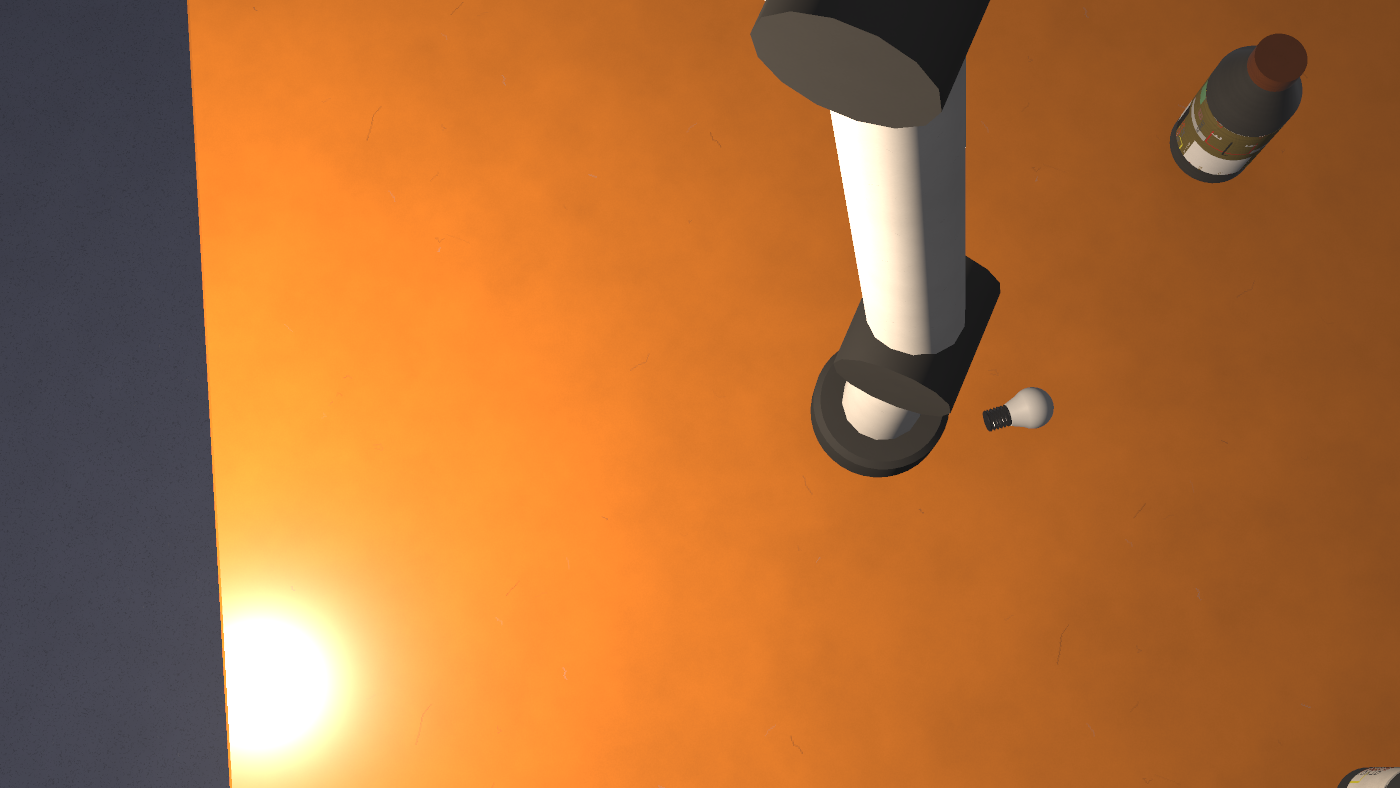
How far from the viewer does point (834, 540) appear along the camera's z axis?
975mm

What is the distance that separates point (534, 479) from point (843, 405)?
0.196 m

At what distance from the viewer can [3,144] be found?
1.923m

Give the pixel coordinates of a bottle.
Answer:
[1239,109]

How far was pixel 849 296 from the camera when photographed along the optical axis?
101.0 centimetres

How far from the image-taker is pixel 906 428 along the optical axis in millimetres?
938

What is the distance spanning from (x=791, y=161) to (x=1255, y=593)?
39.3cm

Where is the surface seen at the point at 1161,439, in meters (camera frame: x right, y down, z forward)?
(0.286, 0.028, 0.988)

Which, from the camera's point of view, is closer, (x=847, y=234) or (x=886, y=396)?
(x=886, y=396)

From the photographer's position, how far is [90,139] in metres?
1.925

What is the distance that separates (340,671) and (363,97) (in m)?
0.370

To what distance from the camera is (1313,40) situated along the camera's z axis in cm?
104.9

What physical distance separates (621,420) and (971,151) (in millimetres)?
286

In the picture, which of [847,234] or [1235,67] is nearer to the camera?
[1235,67]

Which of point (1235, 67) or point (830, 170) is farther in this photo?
point (830, 170)

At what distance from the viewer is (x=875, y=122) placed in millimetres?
508

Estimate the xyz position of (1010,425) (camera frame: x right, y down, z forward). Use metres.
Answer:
(0.190, 0.019, 0.977)

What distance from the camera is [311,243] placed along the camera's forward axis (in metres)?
1.019
